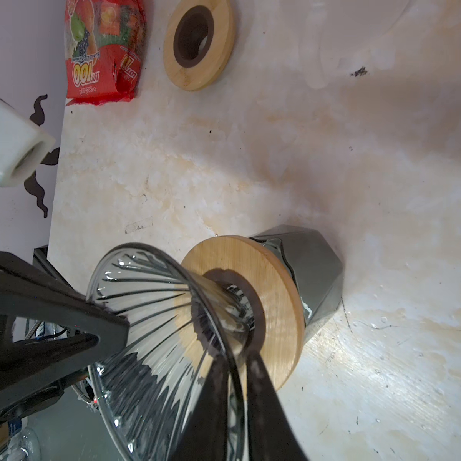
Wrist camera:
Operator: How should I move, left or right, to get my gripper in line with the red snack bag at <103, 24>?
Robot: Left.
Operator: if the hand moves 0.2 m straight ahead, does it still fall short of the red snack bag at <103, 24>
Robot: Yep.
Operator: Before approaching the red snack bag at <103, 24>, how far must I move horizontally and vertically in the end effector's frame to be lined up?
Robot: Left 0.171 m / up 0.150 m.
